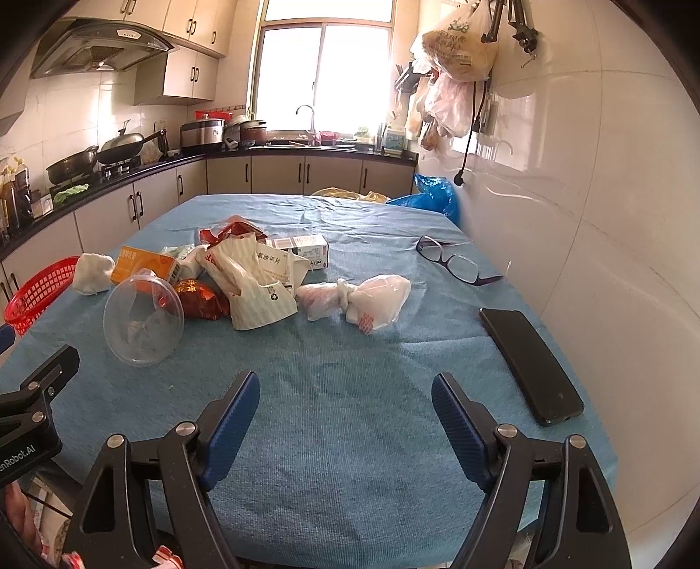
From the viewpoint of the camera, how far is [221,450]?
2.60 inches

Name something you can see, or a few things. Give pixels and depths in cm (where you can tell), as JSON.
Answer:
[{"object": "knotted white plastic bag", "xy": [359, 300], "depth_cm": 24.3}, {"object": "red mesh basket", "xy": [37, 293]}, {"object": "tiled wall", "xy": [591, 197]}, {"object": "crumpled white wad", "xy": [93, 272]}, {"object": "clear plastic cup", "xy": [142, 322]}, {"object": "black phone", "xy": [532, 363], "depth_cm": 22.1}]

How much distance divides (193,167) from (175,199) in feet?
0.929

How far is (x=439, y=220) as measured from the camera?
62.4cm

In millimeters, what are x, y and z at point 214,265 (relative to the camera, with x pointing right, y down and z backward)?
(-134, -38, -250)

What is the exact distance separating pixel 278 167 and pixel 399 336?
5.443 ft

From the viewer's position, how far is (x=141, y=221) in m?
1.023

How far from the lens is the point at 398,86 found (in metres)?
1.459

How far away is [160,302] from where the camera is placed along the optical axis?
195 millimetres

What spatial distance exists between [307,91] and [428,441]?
2434 millimetres

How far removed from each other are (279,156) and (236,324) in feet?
5.366

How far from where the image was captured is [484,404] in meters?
0.190

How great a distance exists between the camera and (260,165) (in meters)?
1.547

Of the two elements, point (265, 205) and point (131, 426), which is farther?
point (265, 205)

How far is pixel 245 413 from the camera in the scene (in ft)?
0.297

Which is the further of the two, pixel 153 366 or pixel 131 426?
pixel 153 366

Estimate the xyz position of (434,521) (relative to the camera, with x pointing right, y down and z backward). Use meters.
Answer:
(0.053, 0.130, -0.113)

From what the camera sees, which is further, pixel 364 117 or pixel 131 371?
pixel 364 117
